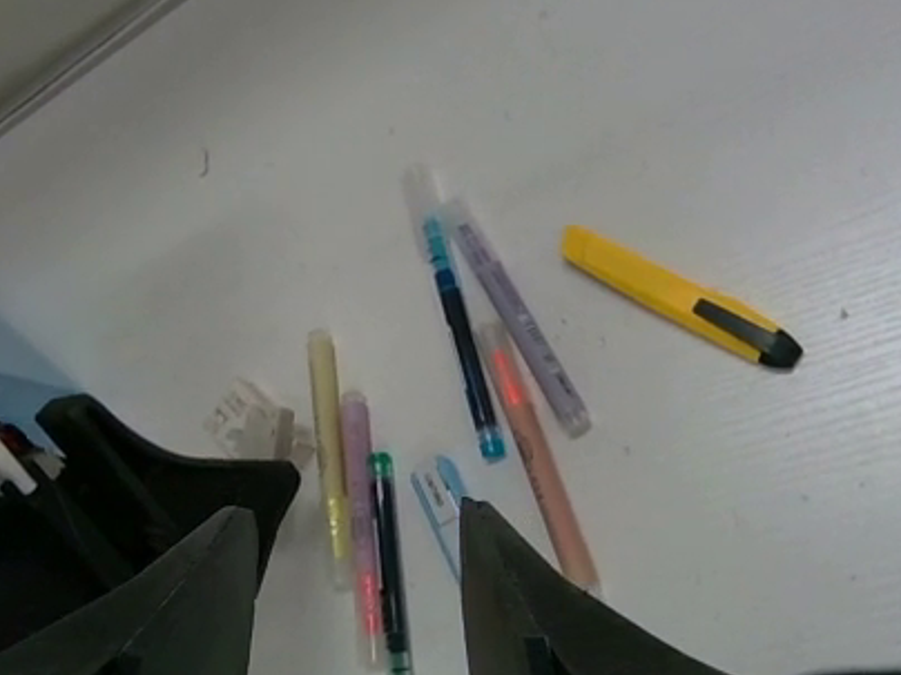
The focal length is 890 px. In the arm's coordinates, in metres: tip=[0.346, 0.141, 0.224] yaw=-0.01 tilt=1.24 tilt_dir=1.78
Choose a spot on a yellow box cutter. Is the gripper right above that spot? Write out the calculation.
Yellow box cutter: pixel (712, 315)
Where the gripper would land: (690, 601)
Error right in the picture ≈ 0.023 m
Error up in the picture ≈ 0.098 m
Picture right, in the arm's axes = (cos(yaw), sin(yaw)) = (cos(-0.01), sin(-0.01)) = (1.000, -0.010)
Picture up, in the arm's axes = (-sin(yaw), cos(yaw)) = (0.010, 1.000)
Move = error right * picture right + error up * picture up = 0.023 * (1.000, -0.010) + 0.098 * (0.010, 1.000) = (0.024, 0.098) m
Goal = tip + move = (0.346, 0.141) + (0.024, 0.098) = (0.370, 0.239) m
Length of the move = sqrt(0.024^2 + 0.098^2) = 0.101 m
Lined up (within 0.02 m)? 0.101 >= 0.02, so no
